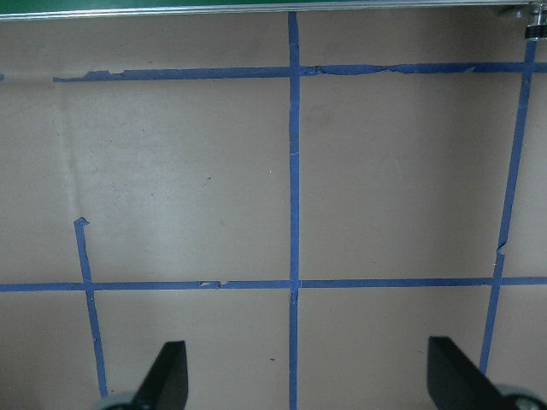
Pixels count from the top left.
i need the depth for the point at x=26, y=233
I need it in cm. Just the number. 45.7
Is the separation between the point at x=205, y=189 and the camera under 110 cm? yes
The point at x=81, y=185 from the point at x=250, y=233, distance? I need it in cm. Just the number. 19.6
Please report the distance between the lens and the point at x=250, y=233. I need it in cm. Just the number. 45.5
Please give distance of the point at x=267, y=287 from the point at x=281, y=394. I need it in cm. Just the number. 15.5
For this image, is the camera closer to the point at x=281, y=394 or not, when compared with the point at x=375, y=91? no
What's the depth to the point at x=81, y=185? I need it in cm. Just the number. 44.2
